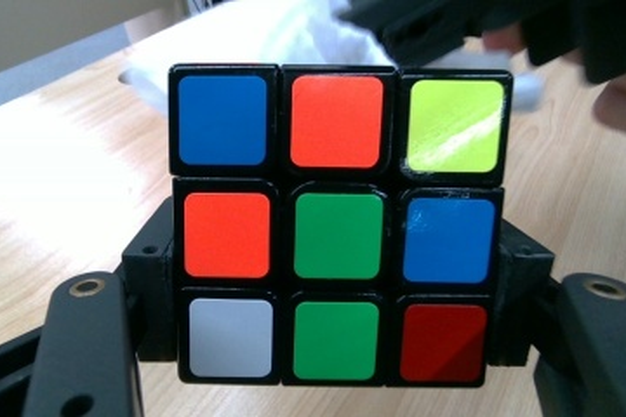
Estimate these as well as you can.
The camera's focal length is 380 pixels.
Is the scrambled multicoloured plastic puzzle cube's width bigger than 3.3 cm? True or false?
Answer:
True.
